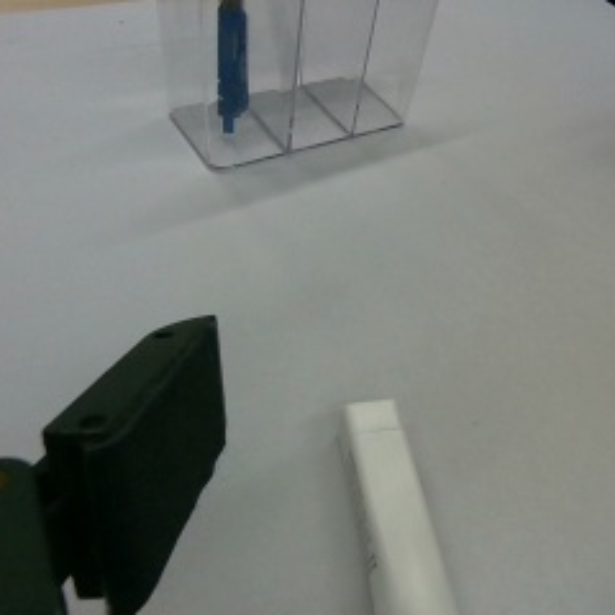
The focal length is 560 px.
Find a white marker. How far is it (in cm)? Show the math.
Location: (393, 506)
Opposite edges: (362, 520), (426, 502)
Span in the image = √((426 - 362)² + (520 - 502)²) = 66 px
Actual span ≈ 2.1 cm
Depth = focal length · actual span / span in the image = 560 · 2.1 / 66 = 17.8 cm
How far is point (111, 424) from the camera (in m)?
0.065
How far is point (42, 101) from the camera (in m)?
0.289
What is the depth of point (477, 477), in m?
0.204
